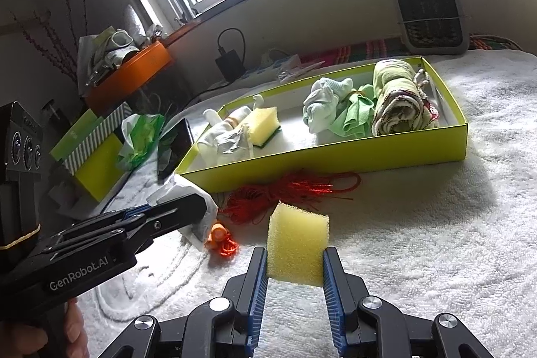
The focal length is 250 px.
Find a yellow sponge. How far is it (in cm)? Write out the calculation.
Position in the image: (297, 240)
Edges: (292, 282), (302, 210)
Size in pixels = √((302 − 292)² + (282 − 210)²) = 73 px
Real size ≈ 3.5 cm
Depth = focal length × real size ÷ size in pixels = 250 × 3.5 ÷ 73 = 12.0 cm
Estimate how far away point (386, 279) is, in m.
0.134
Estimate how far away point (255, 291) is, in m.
0.089
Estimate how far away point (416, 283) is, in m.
0.124
